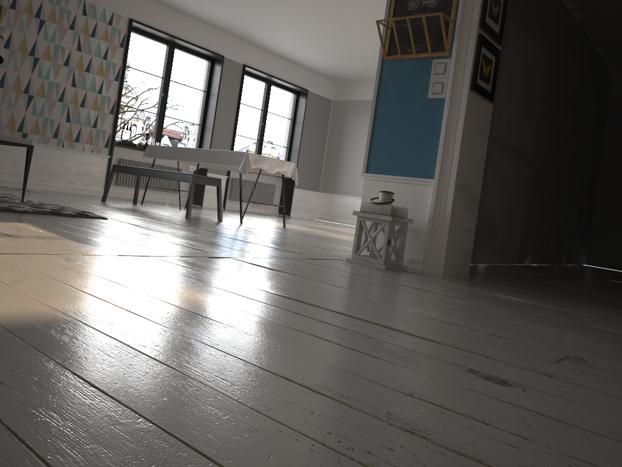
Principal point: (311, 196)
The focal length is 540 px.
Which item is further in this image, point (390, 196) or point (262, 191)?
point (262, 191)

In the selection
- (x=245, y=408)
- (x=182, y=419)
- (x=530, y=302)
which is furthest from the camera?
(x=530, y=302)

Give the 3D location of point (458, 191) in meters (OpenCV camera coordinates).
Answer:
(0.93, -0.03, 3.38)

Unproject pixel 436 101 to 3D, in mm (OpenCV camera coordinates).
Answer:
(818, -618, 3505)

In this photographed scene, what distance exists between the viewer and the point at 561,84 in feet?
20.8

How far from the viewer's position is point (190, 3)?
793 cm

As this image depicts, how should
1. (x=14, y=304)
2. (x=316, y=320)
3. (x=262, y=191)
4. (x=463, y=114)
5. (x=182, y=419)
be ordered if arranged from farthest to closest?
(x=262, y=191)
(x=463, y=114)
(x=316, y=320)
(x=14, y=304)
(x=182, y=419)

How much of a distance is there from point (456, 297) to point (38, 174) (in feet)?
20.7

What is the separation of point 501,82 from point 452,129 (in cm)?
184

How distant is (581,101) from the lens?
279 inches

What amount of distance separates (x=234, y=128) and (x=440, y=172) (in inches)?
263

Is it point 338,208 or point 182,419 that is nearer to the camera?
point 182,419

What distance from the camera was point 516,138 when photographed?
5338 mm

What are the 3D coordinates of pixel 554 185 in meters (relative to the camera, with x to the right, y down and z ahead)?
(2.95, -0.14, 6.52)

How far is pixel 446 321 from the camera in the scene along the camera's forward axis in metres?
1.83

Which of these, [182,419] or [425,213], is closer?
[182,419]

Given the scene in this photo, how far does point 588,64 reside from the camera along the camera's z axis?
7.18 meters

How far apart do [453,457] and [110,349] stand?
0.65 m

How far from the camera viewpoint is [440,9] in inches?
139

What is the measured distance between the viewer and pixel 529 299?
277cm

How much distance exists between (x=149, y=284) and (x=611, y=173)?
8257mm

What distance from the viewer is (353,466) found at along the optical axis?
27.6 inches

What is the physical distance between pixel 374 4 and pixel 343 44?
1896 mm
